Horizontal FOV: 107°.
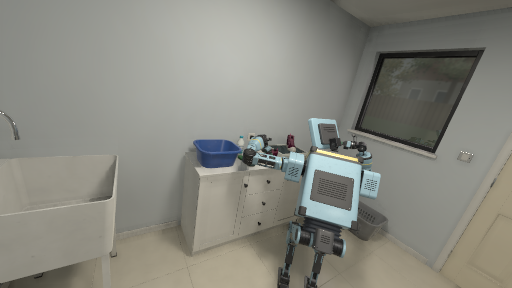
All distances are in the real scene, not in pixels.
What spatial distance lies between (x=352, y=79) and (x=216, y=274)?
2.767 meters

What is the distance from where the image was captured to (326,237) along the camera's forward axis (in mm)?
1084

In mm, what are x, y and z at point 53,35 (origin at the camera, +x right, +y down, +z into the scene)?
(-1147, -615, 1079)

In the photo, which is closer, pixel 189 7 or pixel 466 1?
pixel 189 7

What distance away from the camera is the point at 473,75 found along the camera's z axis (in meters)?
1.734

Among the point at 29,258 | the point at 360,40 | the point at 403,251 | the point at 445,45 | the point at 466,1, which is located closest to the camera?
the point at 29,258

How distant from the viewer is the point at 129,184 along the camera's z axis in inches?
61.54

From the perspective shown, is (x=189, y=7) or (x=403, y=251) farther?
(x=403, y=251)

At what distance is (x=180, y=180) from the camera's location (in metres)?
1.789

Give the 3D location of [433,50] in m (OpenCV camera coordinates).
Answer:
(1.856, -0.978, 1.992)

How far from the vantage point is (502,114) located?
1602mm

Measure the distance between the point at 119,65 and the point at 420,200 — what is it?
302.9cm

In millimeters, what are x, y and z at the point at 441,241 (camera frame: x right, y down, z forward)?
(1877, 987, 1928)

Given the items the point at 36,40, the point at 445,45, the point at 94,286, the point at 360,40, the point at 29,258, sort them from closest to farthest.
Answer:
the point at 29,258 < the point at 36,40 < the point at 94,286 < the point at 445,45 < the point at 360,40

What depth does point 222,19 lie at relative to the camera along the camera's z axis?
1.510 metres

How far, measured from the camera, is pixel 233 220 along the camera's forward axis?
5.674 ft

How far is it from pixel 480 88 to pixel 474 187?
35.16 inches

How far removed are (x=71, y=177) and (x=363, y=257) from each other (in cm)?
259.6

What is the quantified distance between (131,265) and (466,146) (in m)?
3.080

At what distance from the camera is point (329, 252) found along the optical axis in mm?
1056

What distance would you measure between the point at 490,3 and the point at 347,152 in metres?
1.841

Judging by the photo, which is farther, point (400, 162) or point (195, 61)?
point (400, 162)

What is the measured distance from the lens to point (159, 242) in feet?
5.611
